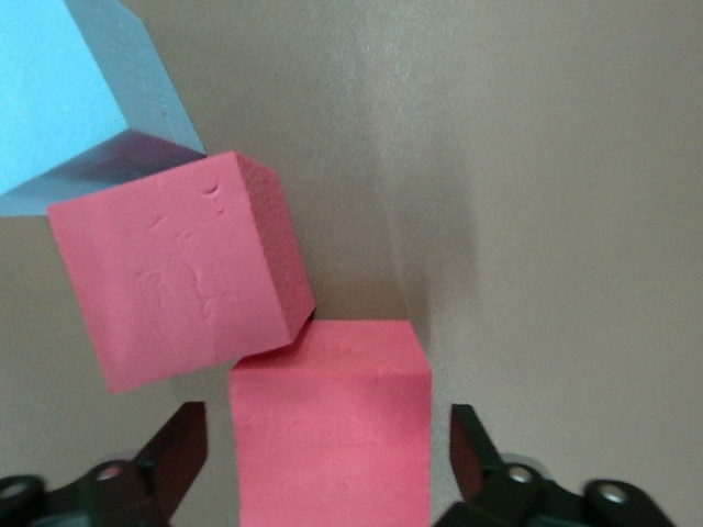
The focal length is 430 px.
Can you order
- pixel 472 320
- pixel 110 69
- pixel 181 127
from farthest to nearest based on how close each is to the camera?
pixel 472 320, pixel 181 127, pixel 110 69

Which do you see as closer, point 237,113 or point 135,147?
point 135,147

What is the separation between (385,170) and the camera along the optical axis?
0.582ft

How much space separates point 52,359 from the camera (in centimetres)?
19.2

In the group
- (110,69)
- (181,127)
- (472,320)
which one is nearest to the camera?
(110,69)

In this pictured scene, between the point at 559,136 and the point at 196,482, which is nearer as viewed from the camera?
the point at 559,136

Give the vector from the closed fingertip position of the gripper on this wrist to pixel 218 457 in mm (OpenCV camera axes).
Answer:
(-54, 26, 34)

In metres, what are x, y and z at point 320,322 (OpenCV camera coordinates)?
(-0.015, 0.023, 0.183)

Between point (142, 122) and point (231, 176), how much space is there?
35 mm

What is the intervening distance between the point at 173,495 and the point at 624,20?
23.5 centimetres

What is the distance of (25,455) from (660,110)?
32.0cm

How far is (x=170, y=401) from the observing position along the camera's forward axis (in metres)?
0.194

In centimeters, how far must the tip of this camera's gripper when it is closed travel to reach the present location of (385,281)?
6.4

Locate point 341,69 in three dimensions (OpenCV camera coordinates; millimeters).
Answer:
(-6, -81, 172)

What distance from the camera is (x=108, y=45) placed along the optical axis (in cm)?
13.0

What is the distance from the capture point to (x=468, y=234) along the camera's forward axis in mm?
181

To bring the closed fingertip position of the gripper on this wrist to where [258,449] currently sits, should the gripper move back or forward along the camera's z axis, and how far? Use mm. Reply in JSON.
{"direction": "back", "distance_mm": 32}

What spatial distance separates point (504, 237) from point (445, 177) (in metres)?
0.036

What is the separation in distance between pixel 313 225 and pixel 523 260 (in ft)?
0.298

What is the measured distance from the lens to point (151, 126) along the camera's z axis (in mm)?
134

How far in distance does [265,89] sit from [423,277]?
0.335 ft

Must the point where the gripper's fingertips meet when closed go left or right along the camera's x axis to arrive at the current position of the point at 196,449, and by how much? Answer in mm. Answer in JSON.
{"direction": "left", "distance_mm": 43}

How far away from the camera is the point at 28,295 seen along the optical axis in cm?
18.8

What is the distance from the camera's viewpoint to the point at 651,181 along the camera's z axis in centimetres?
17.6

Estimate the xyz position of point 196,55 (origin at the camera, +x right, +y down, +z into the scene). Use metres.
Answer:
(-0.065, -0.087, 0.172)

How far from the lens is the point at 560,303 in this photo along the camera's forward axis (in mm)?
184

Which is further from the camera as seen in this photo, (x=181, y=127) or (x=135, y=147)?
(x=181, y=127)
